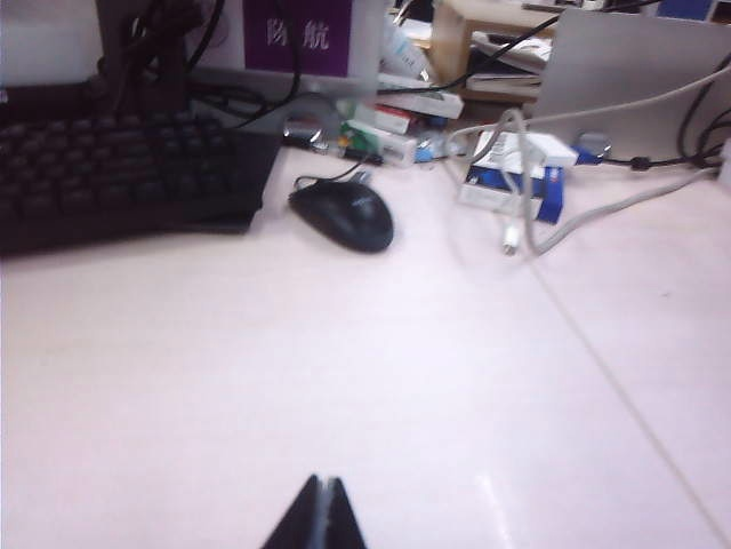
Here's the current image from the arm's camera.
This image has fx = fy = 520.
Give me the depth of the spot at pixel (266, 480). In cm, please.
24.5 cm

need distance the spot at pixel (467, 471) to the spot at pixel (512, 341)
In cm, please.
11.2 cm

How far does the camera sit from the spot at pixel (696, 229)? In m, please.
0.521 m

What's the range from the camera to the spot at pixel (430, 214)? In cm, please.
49.1 cm

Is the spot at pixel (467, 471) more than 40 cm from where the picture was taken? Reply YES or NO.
NO

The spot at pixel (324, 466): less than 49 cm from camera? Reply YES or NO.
YES

